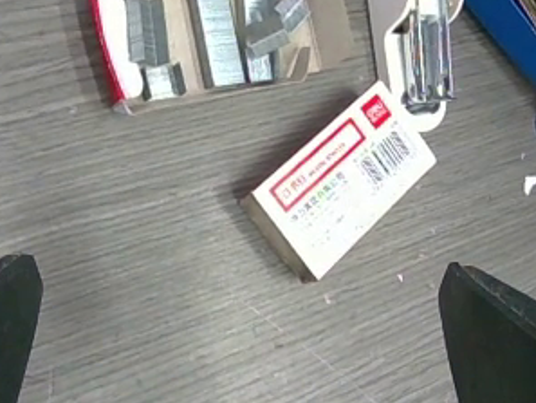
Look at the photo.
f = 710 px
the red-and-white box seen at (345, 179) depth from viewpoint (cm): 24.6
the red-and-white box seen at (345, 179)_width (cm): 3.6
